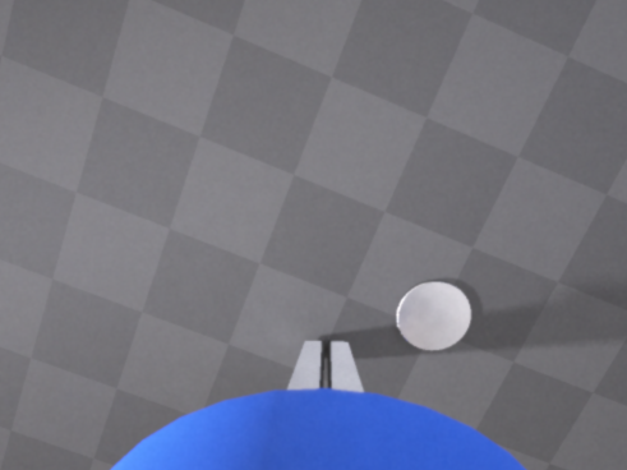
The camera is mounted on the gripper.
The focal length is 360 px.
Input: Does the coin at x=433, y=314 lie beyond 6 cm of the camera?
Output: yes
Input: How far does the surface at x=266, y=41 lie from the point of view of this shot?
Output: Maybe 9.9 cm.
Input: Find the distance between the surface at x=559, y=92 and the camera.
Output: It's roughly 10.0 cm from the lens.
